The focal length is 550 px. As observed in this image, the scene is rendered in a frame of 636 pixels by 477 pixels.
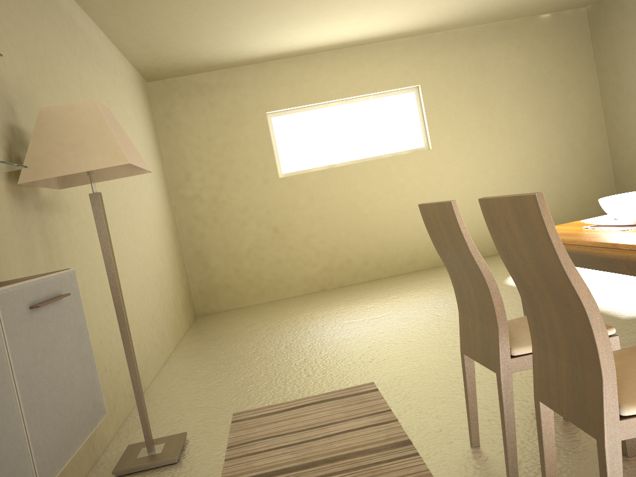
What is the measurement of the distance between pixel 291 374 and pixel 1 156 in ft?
7.22

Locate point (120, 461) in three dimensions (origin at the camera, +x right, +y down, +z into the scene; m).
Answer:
(-0.98, 1.11, 2.73)

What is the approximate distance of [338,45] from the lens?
6.81m

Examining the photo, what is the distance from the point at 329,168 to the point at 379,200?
770 mm

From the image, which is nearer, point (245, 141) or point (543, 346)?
point (543, 346)

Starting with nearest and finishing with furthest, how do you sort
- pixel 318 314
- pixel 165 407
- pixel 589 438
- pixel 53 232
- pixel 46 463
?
pixel 46 463, pixel 589 438, pixel 53 232, pixel 165 407, pixel 318 314

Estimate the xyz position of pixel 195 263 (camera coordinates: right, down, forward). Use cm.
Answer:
(-154, 31, 696)

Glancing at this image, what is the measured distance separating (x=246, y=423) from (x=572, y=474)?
1.69 meters

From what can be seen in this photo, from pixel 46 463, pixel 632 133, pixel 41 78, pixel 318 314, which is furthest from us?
pixel 632 133

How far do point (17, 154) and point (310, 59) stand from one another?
16.1ft

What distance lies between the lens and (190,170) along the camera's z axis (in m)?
6.91

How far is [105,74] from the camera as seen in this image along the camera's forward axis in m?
4.76

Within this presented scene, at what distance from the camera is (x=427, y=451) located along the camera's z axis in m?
2.29

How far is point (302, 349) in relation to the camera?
4364mm

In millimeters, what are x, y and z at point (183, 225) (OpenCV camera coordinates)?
(-1690, -160, 6924)

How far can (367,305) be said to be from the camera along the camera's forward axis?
559cm

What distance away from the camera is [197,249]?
6952 millimetres

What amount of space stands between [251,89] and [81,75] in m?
3.13

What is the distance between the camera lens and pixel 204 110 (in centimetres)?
689

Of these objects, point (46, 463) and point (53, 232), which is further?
point (53, 232)

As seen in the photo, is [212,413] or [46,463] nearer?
[46,463]

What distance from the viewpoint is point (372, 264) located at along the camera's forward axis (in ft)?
23.5

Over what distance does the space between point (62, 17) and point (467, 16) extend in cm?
472
